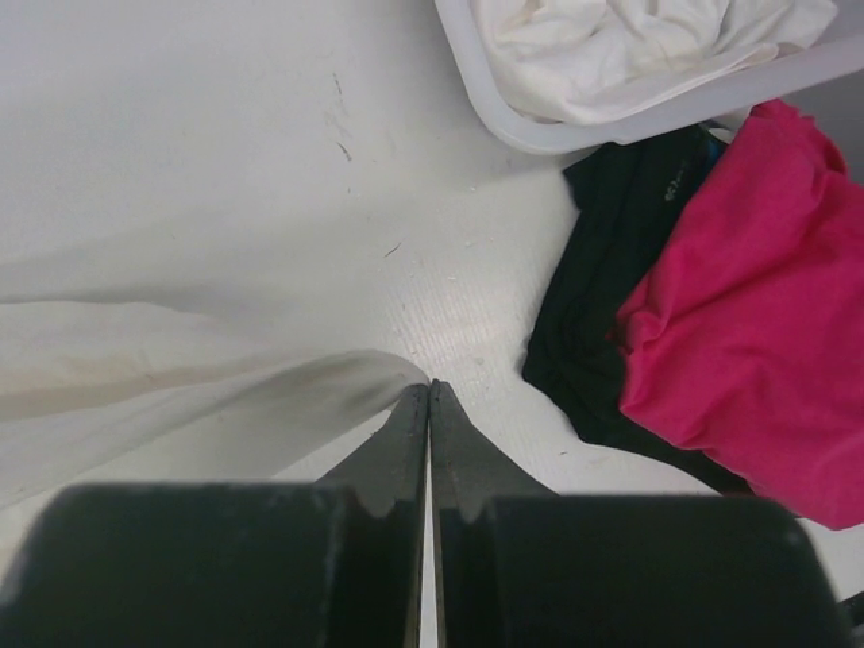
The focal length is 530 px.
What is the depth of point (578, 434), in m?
0.35
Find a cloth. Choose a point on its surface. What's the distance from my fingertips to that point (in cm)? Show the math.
Where the fingertips would meet: at (428, 393), depth ≈ 14.9 cm
Cloth: at (743, 327), depth ≈ 30.7 cm
Forward = object depth - fingertip depth = 30.7 - 14.9 = 15.8 cm
Right of the fingertips ≈ 18.3 cm
Down from the fingertips ≈ -2.0 cm
Distance = sqrt(forward^2 + right^2 + down^2) = sqrt(15.8^2 + 18.3^2 + (-2.0)^2) = 24.3 cm
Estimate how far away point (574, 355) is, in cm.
31.9
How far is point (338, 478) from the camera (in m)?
0.08
